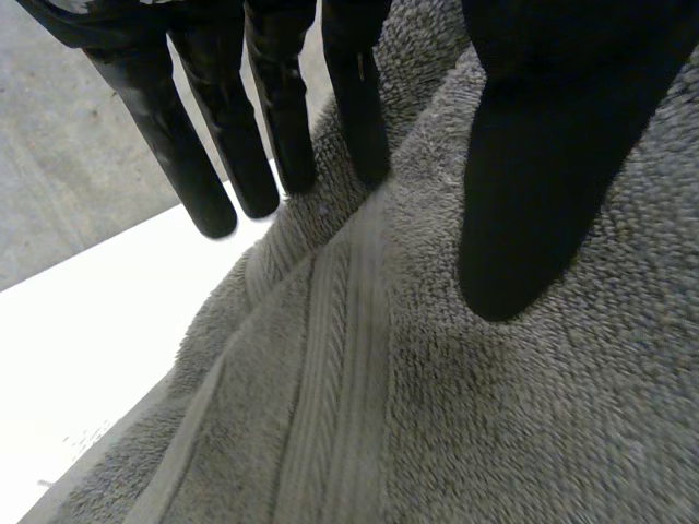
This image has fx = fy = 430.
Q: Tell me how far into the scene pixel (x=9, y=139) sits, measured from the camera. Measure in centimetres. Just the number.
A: 49.5
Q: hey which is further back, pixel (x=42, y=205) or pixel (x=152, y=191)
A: pixel (x=152, y=191)
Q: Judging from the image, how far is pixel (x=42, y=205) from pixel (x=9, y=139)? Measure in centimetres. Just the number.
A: 8.1
